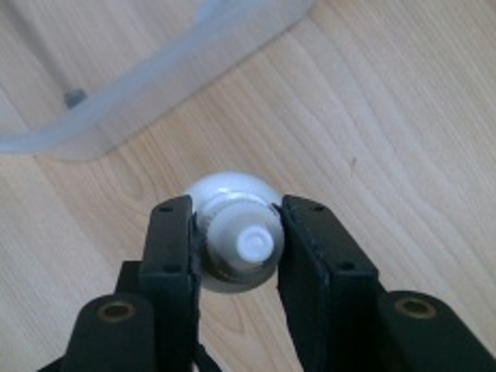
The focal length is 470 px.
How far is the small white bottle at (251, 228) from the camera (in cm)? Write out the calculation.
True size ≈ 1.6 cm
Edge pixels: (201, 237), (279, 223)
Apparent size = sqrt((279 - 201)^2 + (237 - 223)^2) = 79 px
Depth = focal length * true size / apparent size = 470 * 1.6 / 79 = 9.5 cm
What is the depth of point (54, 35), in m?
0.24
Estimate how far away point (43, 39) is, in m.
0.24
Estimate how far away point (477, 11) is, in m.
0.25
